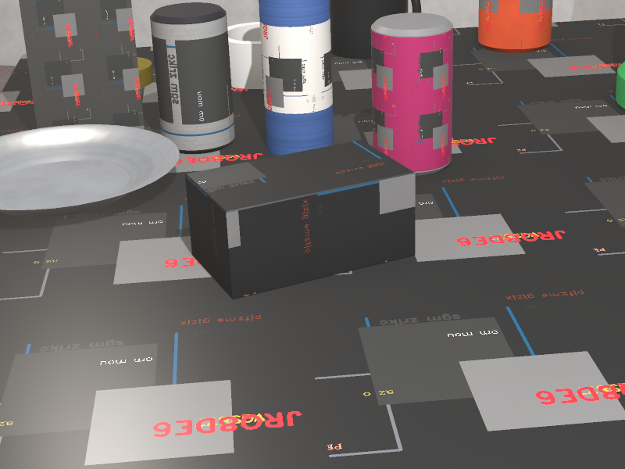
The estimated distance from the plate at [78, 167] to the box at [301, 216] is 30.4 centimeters.
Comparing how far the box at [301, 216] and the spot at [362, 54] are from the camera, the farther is the spot at [362, 54].
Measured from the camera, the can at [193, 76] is 96.4 centimeters away.
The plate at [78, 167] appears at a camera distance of 96.5 centimeters.
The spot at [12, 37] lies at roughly 443.8 centimeters from the camera.
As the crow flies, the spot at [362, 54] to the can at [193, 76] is 34.4 centimeters.
